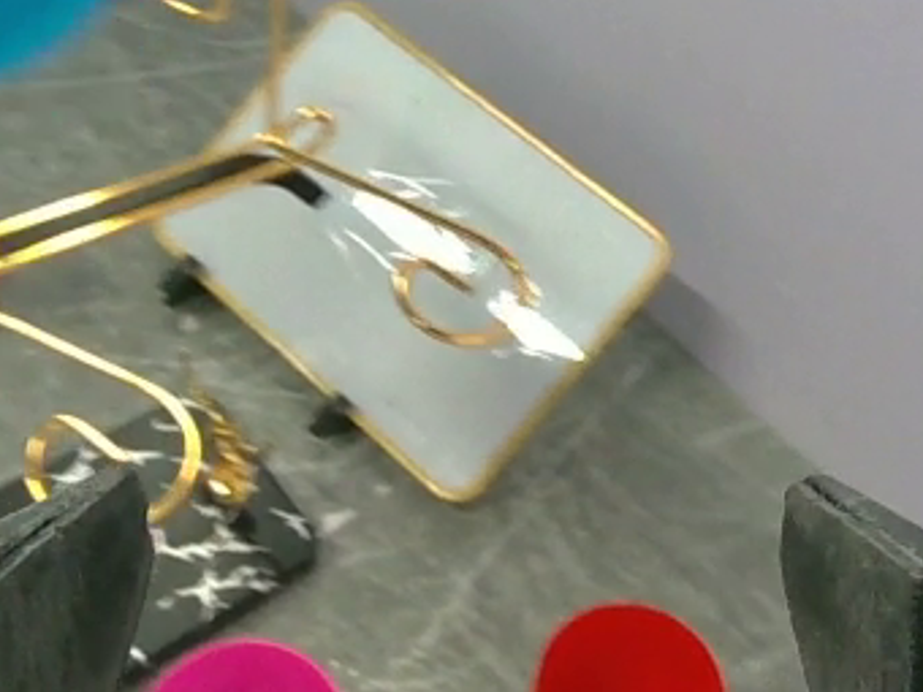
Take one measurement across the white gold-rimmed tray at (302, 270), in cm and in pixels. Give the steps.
True span ≈ 21.1 cm
Edges: (302, 372), (513, 121)
Span in pixels = √((513 - 302)² + (372 - 121)²) = 328 px
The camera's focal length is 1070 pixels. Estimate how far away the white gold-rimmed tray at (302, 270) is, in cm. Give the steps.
Depth = focal length × true span / span in pixels = 1070 × 21.1 / 328 = 68.8 cm
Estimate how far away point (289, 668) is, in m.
0.444
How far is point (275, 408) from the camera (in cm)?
69.6
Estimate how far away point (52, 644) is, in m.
0.115
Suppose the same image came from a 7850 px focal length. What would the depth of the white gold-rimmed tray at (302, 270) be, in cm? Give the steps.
Depth = focal length × true span / span in pixels = 7850 × 21.1 / 328 = 505.0 cm
